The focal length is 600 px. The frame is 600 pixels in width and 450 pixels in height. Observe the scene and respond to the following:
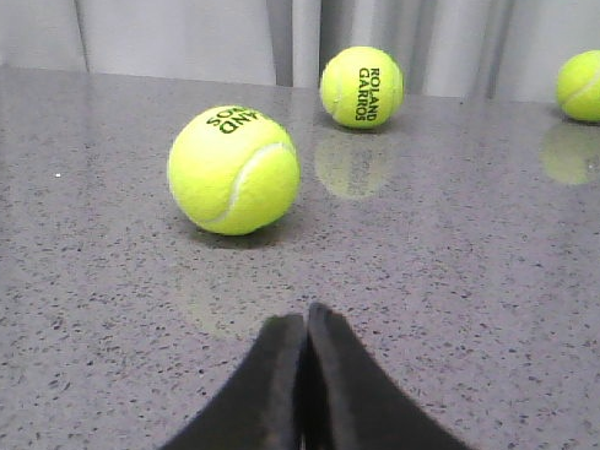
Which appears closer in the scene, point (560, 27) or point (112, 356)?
point (112, 356)

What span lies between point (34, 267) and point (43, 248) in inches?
0.75

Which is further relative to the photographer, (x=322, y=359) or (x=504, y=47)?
(x=504, y=47)

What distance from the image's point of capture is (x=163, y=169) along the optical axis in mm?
408

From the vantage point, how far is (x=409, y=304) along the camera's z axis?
10.92 inches

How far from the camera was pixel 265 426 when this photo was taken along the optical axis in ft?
0.26

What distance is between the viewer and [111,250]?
0.30m

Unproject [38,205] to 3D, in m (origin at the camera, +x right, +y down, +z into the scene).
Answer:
(-0.150, -0.011, 0.348)

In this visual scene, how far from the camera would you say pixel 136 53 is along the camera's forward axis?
628mm

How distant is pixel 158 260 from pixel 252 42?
382 millimetres

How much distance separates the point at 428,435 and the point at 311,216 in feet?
0.93

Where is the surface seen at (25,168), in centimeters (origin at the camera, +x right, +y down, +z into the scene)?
(-17.9, -3.7, 39.5)

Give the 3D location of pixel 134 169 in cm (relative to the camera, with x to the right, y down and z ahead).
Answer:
(-11.1, -3.7, 40.3)

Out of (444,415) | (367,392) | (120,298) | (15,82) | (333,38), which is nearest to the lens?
(367,392)

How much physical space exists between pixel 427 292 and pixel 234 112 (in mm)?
131

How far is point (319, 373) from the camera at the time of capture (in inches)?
3.84

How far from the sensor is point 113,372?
0.744 ft

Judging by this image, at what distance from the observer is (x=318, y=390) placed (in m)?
0.10

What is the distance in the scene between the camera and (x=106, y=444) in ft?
0.64

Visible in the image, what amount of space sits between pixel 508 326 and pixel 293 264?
105 millimetres

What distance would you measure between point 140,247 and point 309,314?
0.671 ft

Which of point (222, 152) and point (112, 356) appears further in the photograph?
point (222, 152)

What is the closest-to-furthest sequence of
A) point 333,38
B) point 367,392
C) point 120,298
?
1. point 367,392
2. point 120,298
3. point 333,38
